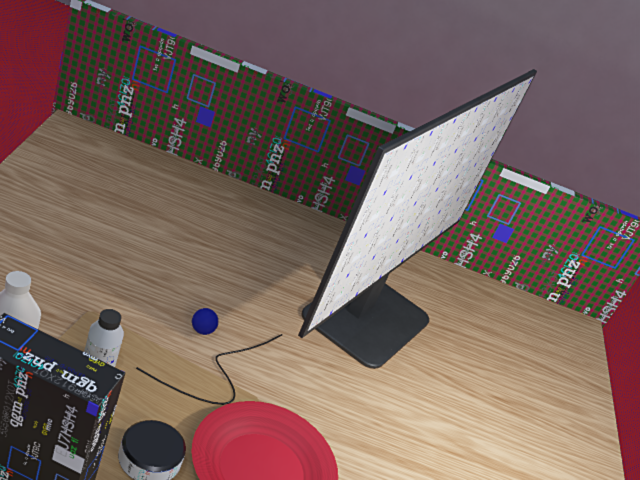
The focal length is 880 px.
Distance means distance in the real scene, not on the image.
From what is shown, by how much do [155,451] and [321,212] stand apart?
0.765 meters

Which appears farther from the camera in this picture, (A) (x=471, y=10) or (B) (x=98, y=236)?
(A) (x=471, y=10)

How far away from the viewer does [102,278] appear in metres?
1.431

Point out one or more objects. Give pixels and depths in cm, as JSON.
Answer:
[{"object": "monitor", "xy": [405, 220], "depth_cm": 138.8}]

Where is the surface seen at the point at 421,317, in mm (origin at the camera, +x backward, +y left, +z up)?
(-1612, -187, -142)

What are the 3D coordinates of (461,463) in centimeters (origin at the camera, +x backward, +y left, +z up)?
(-136.5, -22.0, -34.8)

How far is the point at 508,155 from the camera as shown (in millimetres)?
4034

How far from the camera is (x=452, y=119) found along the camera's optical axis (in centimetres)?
127.8

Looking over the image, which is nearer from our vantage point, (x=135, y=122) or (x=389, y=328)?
(x=389, y=328)

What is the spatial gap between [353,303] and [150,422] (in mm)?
480

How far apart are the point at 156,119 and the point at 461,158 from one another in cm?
64.8

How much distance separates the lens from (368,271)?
1383 mm

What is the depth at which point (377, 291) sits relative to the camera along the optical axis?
1.548 metres

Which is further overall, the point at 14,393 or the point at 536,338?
the point at 536,338

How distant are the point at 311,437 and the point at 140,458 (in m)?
0.264

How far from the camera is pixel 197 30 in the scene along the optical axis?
414.6 cm

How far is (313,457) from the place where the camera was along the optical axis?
4.127ft

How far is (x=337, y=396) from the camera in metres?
1.392
